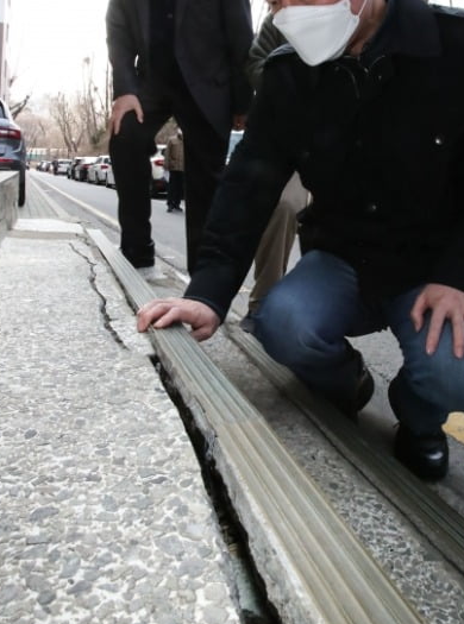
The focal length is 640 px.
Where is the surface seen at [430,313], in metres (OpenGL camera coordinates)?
(0.48, 0.00, -1.51)

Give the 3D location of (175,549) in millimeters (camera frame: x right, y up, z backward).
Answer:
(-78, -335, -924)

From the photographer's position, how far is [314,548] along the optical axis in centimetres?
93

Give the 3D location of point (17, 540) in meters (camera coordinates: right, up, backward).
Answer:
(-0.30, -0.32, -0.94)

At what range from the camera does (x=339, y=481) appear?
53.2 inches

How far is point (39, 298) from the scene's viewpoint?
223 centimetres

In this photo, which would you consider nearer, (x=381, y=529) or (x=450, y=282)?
(x=381, y=529)

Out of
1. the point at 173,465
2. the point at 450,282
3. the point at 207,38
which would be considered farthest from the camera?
the point at 207,38

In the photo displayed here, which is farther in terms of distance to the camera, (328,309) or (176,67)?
(176,67)

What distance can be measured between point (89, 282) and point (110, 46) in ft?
4.45

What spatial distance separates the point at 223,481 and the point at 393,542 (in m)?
0.33

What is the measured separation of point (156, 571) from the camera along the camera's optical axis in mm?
886

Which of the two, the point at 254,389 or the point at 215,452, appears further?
the point at 254,389

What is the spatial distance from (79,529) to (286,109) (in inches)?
46.8

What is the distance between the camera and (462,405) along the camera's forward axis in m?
1.50

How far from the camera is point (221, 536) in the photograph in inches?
38.4

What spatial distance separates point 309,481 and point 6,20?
4773cm

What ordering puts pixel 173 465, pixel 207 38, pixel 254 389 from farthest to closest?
pixel 207 38 → pixel 254 389 → pixel 173 465

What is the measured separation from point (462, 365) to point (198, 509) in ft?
2.45

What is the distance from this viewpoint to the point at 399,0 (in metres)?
1.54

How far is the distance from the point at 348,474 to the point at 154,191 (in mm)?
15152

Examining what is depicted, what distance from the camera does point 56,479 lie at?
109 cm

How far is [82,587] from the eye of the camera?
855 millimetres
